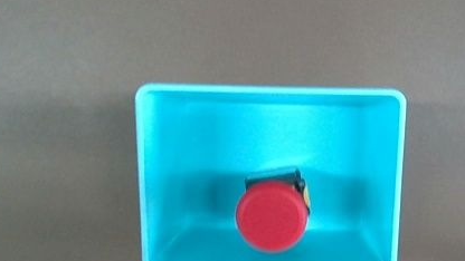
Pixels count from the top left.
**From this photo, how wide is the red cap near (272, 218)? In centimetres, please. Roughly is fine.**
4 centimetres

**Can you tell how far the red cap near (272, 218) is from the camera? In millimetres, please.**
230 millimetres

